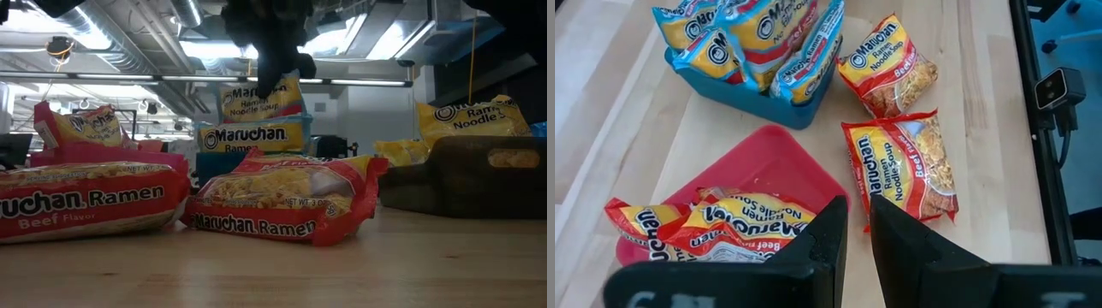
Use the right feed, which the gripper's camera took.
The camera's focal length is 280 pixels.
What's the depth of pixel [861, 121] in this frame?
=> The camera is 37 cm from pixel [861, 121].
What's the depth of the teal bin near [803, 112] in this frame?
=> The camera is 32 cm from the teal bin near [803, 112].
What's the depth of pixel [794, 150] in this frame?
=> The camera is 30 cm from pixel [794, 150].
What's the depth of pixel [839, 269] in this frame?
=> The camera is 7 cm from pixel [839, 269].
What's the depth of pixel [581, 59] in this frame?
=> The camera is 39 cm from pixel [581, 59].
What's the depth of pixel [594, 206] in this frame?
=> The camera is 31 cm from pixel [594, 206].
